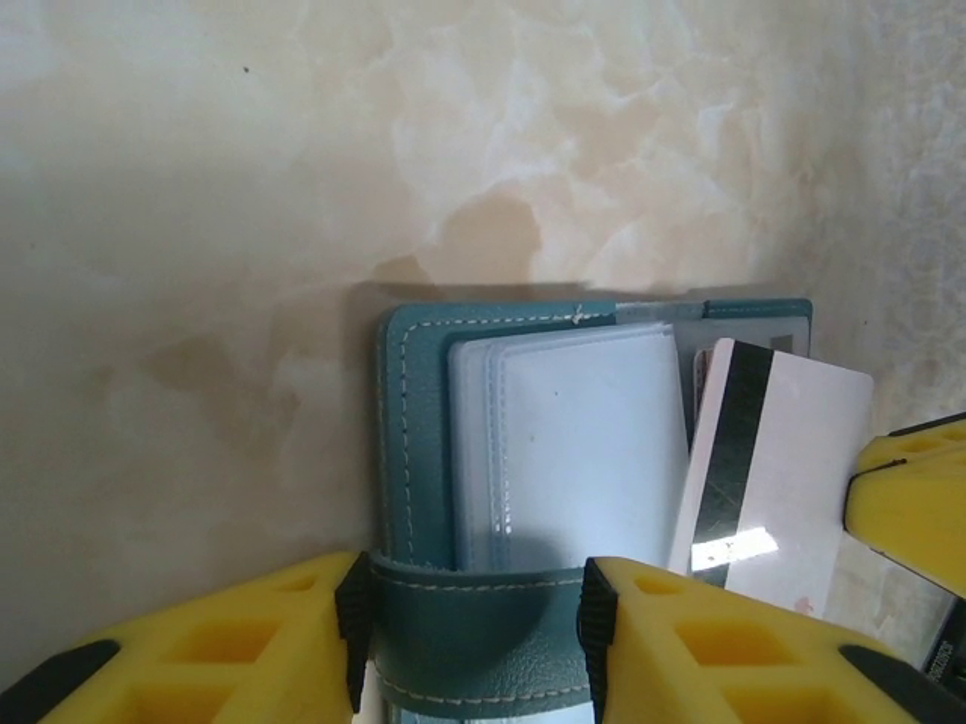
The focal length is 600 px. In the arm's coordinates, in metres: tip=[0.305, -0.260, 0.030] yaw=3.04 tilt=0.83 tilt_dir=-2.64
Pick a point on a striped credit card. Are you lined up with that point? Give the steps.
Striped credit card: at (785, 454)
Going straight down, the gripper lands at: (478, 583)
Error right in the picture ≈ 0.090 m
Error up in the picture ≈ 0.012 m
Picture right, in the arm's axes = (cos(yaw), sin(yaw)) = (cos(3.04), sin(3.04)) = (-0.995, 0.101)
Picture up, in the arm's axes = (-sin(yaw), cos(yaw)) = (-0.101, -0.995)
Move = error right × picture right + error up × picture up = 0.090 × (-0.995, 0.101) + 0.012 × (-0.101, -0.995) = (-0.091, -0.003) m
New position = tip + move = (0.305, -0.260) + (-0.091, -0.003) = (0.214, -0.263) m
Length of the move = √((-0.091)² + (-0.003)²) = 0.091 m
Lined up (within 0.02 m)? 0.091 ≥ 0.02, so no
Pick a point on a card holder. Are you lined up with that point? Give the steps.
Card holder: at (415, 454)
Going straight down, the gripper lands at: (478, 583)
Error right in the picture ≈ -0.005 m
Error up in the picture ≈ 0.020 m
Picture right, in the arm's axes = (cos(yaw), sin(yaw)) = (cos(3.04), sin(3.04)) = (-0.995, 0.101)
Picture up, in the arm's axes = (-sin(yaw), cos(yaw)) = (-0.101, -0.995)
Move = error right × picture right + error up × picture up = -0.005 × (-0.995, 0.101) + 0.020 × (-0.101, -0.995) = (0.003, -0.020) m
New position = tip + move = (0.305, -0.260) + (0.003, -0.020) = (0.308, -0.280) m
Length of the move = √(0.003² + (-0.020)²) = 0.02022 m
Lined up (within 0.02 m)? 0.02022 ≥ 0.02, so no
